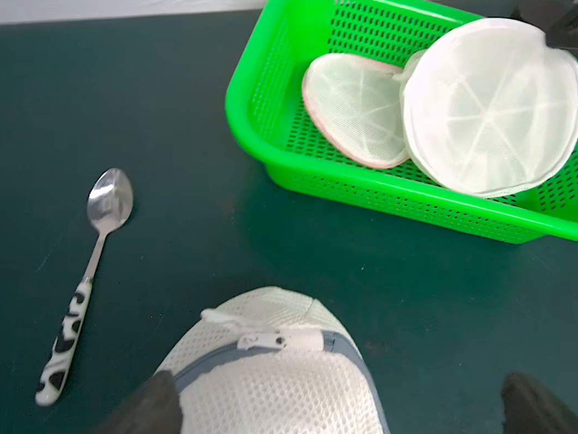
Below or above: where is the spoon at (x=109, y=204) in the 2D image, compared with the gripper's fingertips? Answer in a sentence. In the 2D image, the spoon at (x=109, y=204) is above the gripper's fingertips.
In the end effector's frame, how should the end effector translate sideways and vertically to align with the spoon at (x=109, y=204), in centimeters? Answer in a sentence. Move 20.8 cm left and 7.5 cm down.
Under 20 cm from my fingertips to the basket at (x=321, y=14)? no
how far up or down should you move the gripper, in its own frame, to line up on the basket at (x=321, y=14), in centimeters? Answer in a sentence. Move the gripper 6.0 cm up.
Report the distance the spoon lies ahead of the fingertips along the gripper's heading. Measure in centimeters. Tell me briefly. Approx. 22.5 cm.
